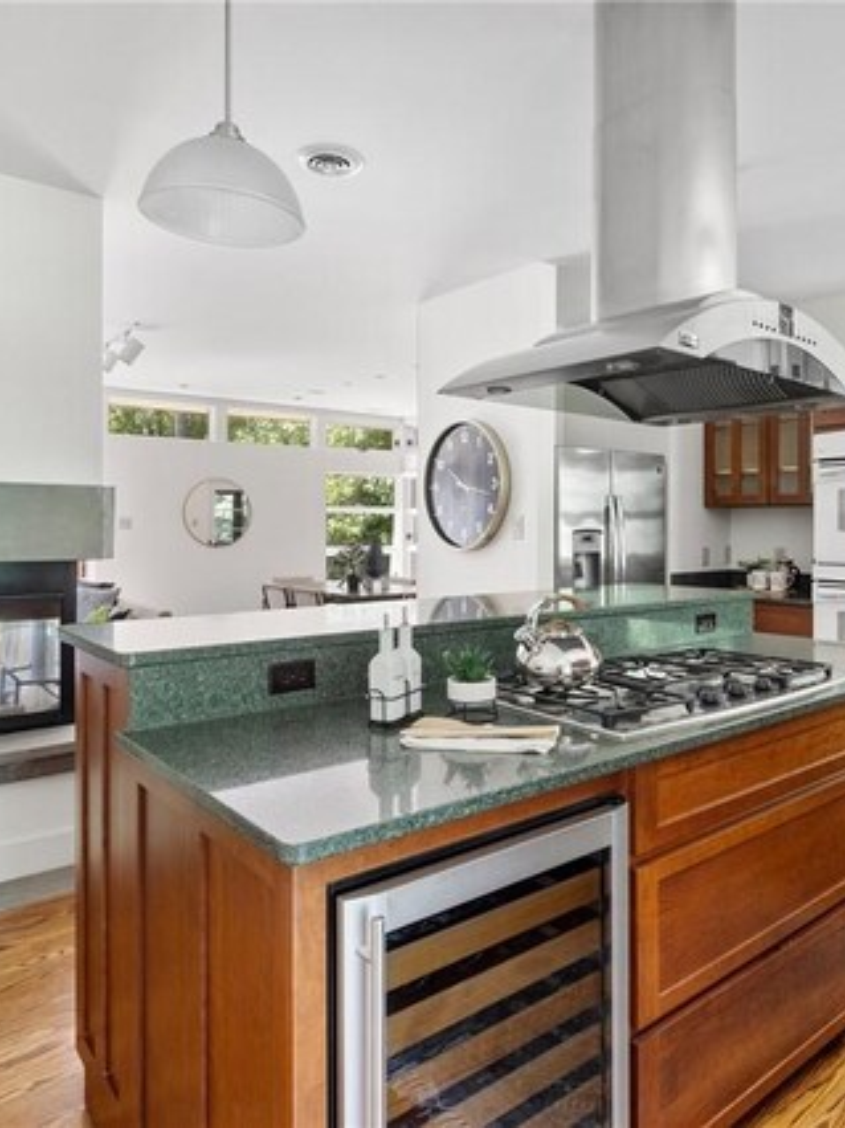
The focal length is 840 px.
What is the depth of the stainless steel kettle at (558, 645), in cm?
203.7
